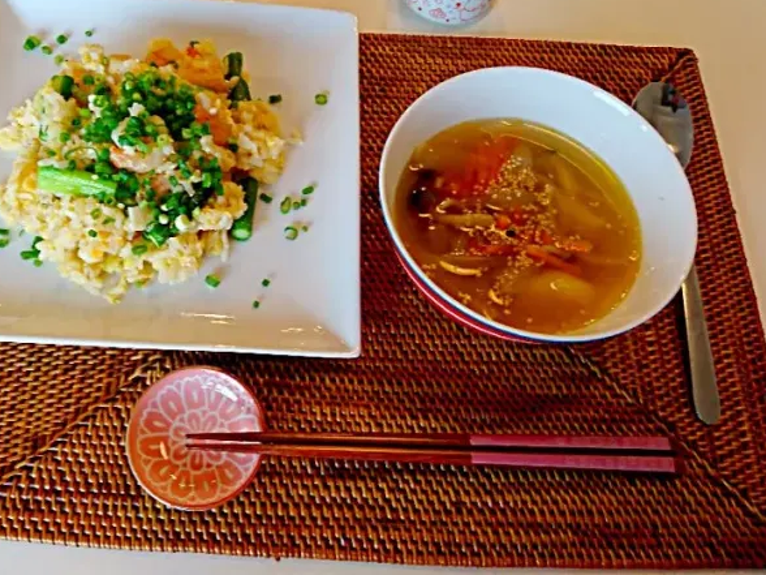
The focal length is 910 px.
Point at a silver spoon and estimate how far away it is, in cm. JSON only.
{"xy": [695, 326], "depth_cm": 47.1}
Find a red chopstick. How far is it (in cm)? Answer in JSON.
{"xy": [460, 449], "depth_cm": 43.3}
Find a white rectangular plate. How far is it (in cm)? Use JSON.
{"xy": [189, 305], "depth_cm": 46.4}
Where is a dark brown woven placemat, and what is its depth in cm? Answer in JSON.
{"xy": [421, 386], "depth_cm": 45.7}
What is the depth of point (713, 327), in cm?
47.6
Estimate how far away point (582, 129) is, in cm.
48.0
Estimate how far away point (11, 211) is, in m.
0.48
